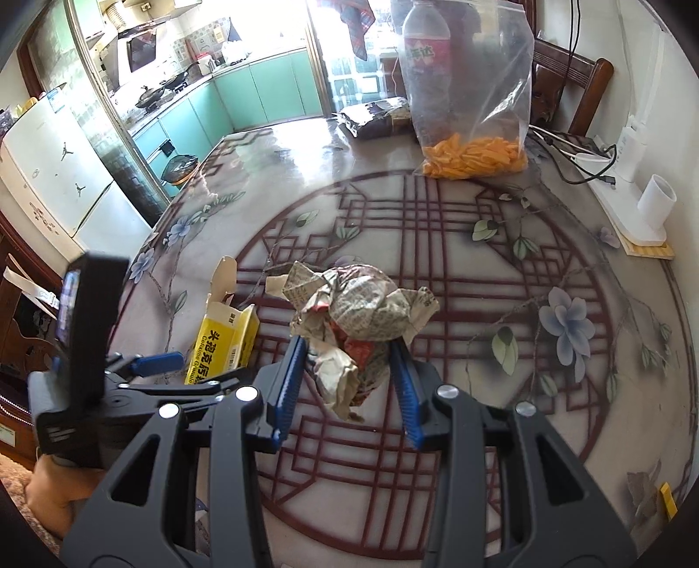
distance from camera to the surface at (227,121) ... 89.1 in
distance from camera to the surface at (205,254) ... 12.7 in
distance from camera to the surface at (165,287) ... 12.0 in
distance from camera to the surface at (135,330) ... 10.7 in
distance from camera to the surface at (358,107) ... 17.3 in
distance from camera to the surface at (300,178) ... 14.8 in
